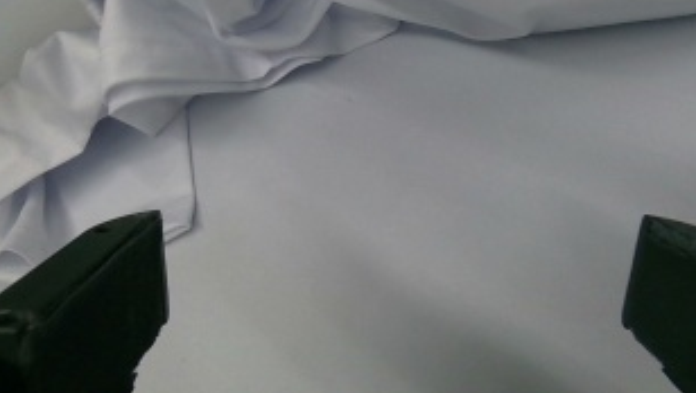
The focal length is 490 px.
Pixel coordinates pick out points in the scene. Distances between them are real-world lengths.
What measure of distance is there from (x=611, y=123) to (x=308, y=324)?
11.6 cm

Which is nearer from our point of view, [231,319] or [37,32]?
[231,319]

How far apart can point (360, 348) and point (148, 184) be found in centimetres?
11.9

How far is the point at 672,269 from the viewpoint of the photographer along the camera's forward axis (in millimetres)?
78

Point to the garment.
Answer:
(148,66)

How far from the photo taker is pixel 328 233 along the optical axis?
167mm

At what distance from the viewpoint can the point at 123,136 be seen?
0.231 m

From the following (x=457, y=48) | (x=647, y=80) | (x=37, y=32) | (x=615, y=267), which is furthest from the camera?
(x=37, y=32)

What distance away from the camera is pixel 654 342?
3.26 inches

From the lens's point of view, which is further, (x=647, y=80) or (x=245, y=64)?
(x=245, y=64)

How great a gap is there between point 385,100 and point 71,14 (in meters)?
0.242

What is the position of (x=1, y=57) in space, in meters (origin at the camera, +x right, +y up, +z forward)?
(-0.225, 0.090, 0.314)

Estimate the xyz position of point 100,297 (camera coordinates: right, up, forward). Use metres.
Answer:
(-0.034, -0.014, 0.067)

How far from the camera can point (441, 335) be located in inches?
5.60

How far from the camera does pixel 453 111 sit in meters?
0.177

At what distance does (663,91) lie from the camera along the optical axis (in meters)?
0.156

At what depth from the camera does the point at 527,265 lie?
0.144 m
